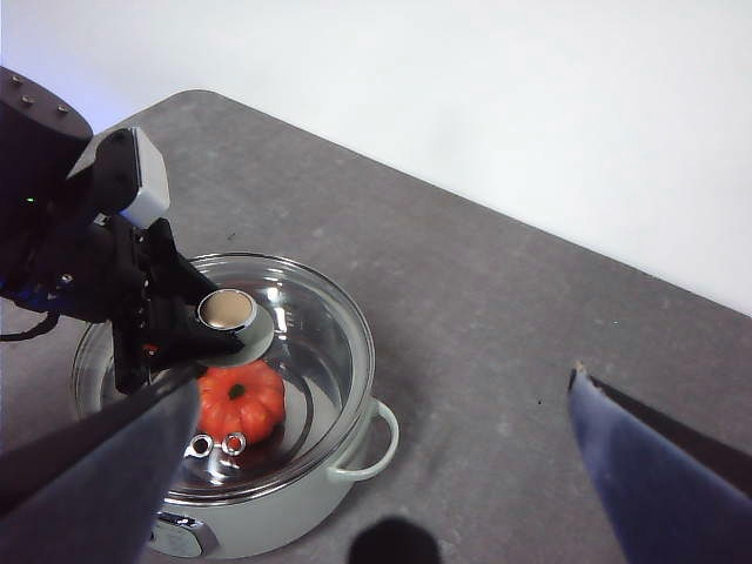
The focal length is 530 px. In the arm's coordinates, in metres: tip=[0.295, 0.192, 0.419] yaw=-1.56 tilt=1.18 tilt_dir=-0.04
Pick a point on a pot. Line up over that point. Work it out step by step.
Pot: at (307, 511)
Going straight down, the gripper lands: below the image
Error right in the image ≈ -0.020 m
Error up in the image ≈ 0.099 m
Image right, in the arm's axes = (cos(yaw), sin(yaw)) = (cos(-1.56), sin(-1.56)) = (0.011, -1.000)
Image up, in the arm's axes = (-sin(yaw), cos(yaw)) = (1.000, 0.011)
Move = error right · image right + error up · image up = -0.020 · (0.011, -1.000) + 0.099 · (1.000, 0.011) = (0.099, 0.021) m
Goal = tip + move = (0.295, 0.192) + (0.099, 0.021) = (0.394, 0.213) m
Length of the move = √(0.099² + 0.021²) = 0.101 m
Lined up to begin with (within 0.02 m)? 0.101 ≥ 0.02, so no
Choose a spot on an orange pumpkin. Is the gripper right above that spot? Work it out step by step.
Orange pumpkin: at (241, 401)
Going straight down, the gripper lands: below the image
Error right in the image ≈ -0.084 m
Error up in the image ≈ 0.173 m
Image right, in the arm's axes = (cos(yaw), sin(yaw)) = (cos(-1.56), sin(-1.56)) = (0.011, -1.000)
Image up, in the arm's axes = (-sin(yaw), cos(yaw)) = (1.000, 0.011)
Move = error right · image right + error up · image up = -0.084 · (0.011, -1.000) + 0.173 · (1.000, 0.011) = (0.172, 0.086) m
Goal = tip + move = (0.295, 0.192) + (0.172, 0.086) = (0.467, 0.278) m
Length of the move = √(0.172² + 0.086²) = 0.192 m
Lined up (within 0.02 m)? 0.192 ≥ 0.02, so no
